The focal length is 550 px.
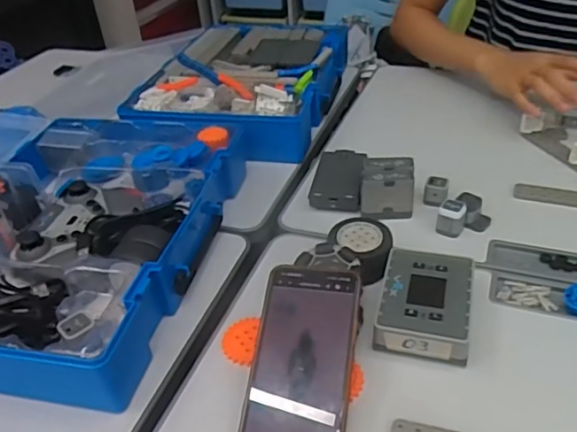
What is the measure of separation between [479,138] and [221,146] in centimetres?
33.7

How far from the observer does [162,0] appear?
226.6 cm

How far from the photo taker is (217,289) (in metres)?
0.531

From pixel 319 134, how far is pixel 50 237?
1.316ft

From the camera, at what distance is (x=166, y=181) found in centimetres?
62.4

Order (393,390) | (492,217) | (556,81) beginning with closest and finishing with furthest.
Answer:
(393,390), (492,217), (556,81)

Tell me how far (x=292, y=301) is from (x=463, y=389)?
0.150 meters

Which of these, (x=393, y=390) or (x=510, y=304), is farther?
(x=510, y=304)

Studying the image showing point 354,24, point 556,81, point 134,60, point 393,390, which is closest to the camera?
point 393,390

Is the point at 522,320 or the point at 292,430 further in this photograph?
the point at 522,320

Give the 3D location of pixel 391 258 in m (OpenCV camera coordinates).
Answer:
(0.095, 0.039, 0.507)

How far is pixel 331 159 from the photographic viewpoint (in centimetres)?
66.8

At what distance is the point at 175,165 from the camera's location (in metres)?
0.616

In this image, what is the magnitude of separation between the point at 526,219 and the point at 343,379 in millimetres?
303

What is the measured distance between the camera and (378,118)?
0.772m

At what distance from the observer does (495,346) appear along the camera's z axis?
1.499 feet

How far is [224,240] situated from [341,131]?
0.272m

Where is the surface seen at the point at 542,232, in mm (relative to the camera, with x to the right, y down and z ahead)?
(265, 17, 573)

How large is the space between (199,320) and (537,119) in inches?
20.03

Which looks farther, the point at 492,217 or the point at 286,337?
the point at 492,217

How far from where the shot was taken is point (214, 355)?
18.49 inches

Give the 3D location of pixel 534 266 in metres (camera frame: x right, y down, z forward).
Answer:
(0.240, 0.050, 0.536)

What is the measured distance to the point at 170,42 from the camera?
1026 mm
